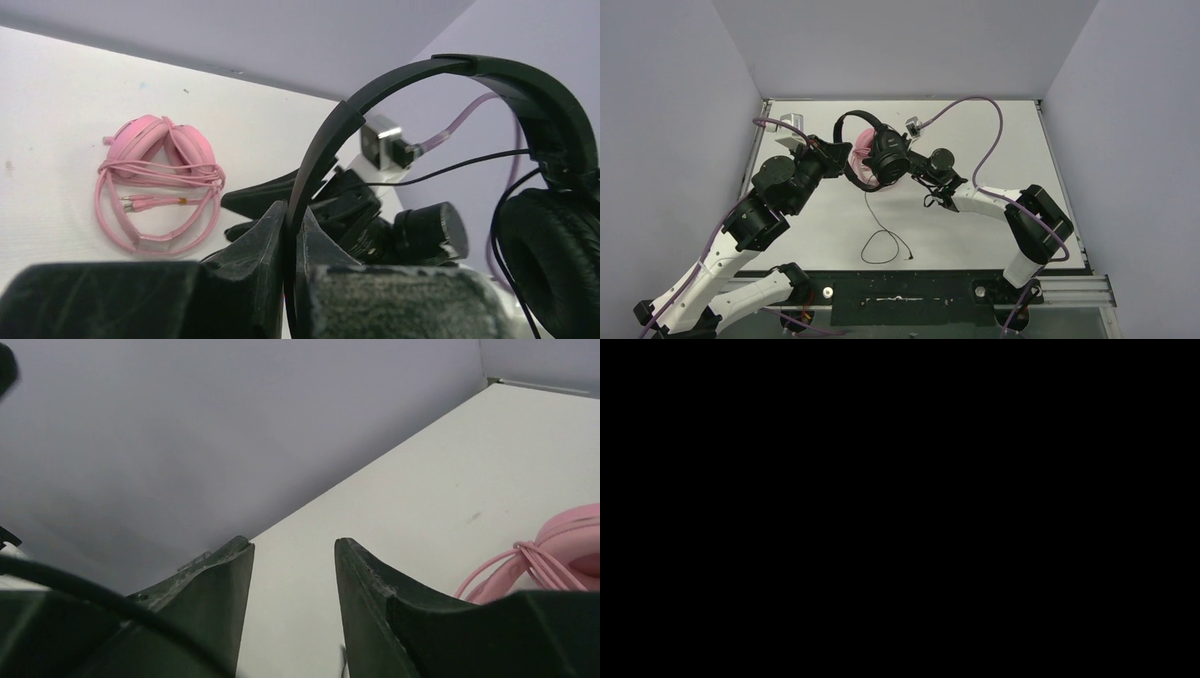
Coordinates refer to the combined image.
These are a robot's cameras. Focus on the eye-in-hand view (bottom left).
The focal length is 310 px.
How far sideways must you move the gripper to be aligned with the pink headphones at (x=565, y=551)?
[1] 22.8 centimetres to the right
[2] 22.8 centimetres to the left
[1] 22.8 centimetres to the right
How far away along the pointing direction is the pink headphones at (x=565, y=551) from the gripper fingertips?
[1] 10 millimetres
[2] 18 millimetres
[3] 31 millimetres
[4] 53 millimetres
[4] 53 millimetres
